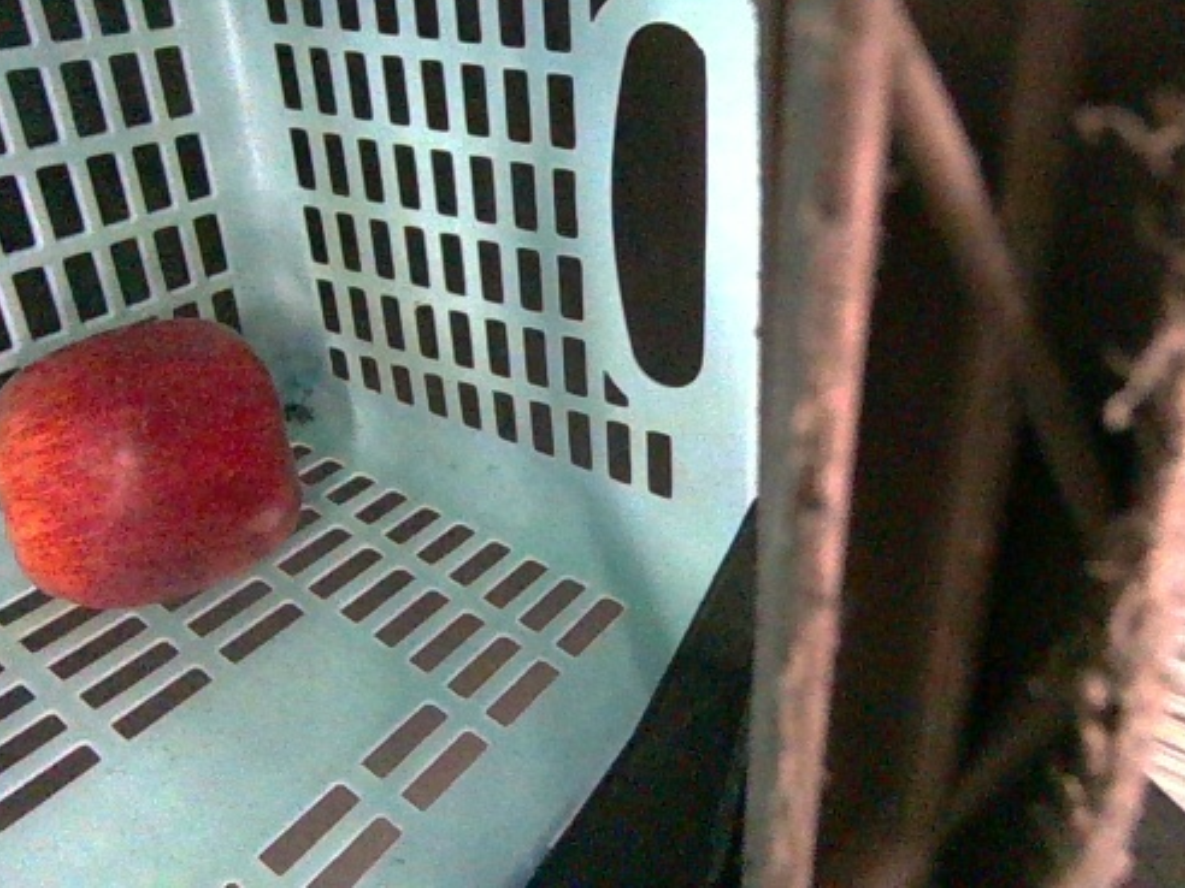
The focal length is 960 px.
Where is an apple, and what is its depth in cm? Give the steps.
Location: (145, 480)
Opposite edges: (109, 334), (175, 597)
Span in the image = √((175 - 109)² + (597 - 334)²) = 271 px
Real span ≈ 7.6 cm
Distance from the camera = focal length · real span / span in the image = 960 · 7.6 / 271 = 26.9 cm
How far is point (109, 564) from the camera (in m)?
0.25
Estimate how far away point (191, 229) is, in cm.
29.9
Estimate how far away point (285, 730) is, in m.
0.24
